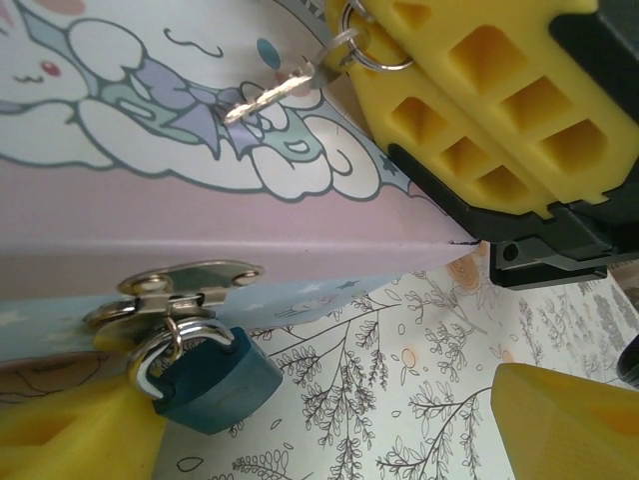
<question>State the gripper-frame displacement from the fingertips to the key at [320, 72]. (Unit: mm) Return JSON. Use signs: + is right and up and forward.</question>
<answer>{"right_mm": -2, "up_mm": 68, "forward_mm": 17}</answer>
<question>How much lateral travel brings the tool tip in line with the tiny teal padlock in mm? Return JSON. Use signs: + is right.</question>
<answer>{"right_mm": -24}</answer>
